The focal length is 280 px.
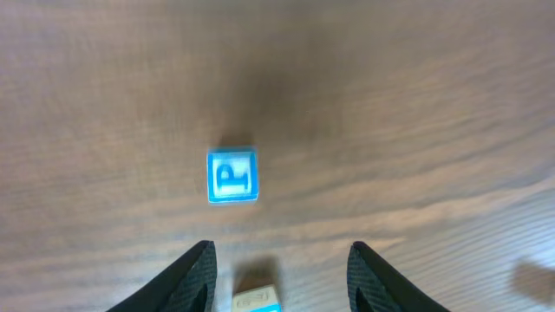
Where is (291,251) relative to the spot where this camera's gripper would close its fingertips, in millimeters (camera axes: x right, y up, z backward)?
(10, -35, -107)

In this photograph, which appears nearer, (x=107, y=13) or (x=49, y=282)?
(x=49, y=282)

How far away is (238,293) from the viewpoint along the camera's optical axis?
0.637 feet

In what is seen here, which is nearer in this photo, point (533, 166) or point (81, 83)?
point (81, 83)

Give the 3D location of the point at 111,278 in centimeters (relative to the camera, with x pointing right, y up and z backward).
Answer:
(-11.2, -8.1, -18.5)

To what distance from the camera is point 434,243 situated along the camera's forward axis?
21.6 centimetres

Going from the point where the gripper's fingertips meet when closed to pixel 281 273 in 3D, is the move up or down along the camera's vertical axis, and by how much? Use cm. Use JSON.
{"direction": "down", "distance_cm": 5.0}

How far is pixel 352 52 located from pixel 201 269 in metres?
0.200

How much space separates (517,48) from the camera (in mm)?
245

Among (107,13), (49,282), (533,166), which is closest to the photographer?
(49,282)

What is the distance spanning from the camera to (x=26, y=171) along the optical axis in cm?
18.6

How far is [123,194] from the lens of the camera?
192 mm

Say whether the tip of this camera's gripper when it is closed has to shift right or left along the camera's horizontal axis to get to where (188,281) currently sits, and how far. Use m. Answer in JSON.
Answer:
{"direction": "left", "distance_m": 0.022}

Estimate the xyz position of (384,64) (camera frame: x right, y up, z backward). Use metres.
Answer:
(0.085, 0.074, -0.227)

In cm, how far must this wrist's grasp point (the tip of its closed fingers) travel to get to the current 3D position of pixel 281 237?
11.0

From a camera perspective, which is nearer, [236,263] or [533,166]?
[236,263]

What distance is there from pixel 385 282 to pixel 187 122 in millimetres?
173

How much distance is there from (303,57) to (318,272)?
0.162 meters

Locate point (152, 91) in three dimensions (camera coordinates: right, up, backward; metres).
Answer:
(-0.092, 0.047, -0.201)

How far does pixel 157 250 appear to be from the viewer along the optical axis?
0.626 ft

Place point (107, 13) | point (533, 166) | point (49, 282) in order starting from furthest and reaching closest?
1. point (533, 166)
2. point (107, 13)
3. point (49, 282)

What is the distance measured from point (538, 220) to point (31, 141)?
389mm

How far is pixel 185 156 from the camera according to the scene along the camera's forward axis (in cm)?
20.0

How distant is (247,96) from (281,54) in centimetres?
4.3

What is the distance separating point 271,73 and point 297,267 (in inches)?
5.69

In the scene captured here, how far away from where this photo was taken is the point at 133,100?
19.9 cm

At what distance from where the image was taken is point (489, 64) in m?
0.239
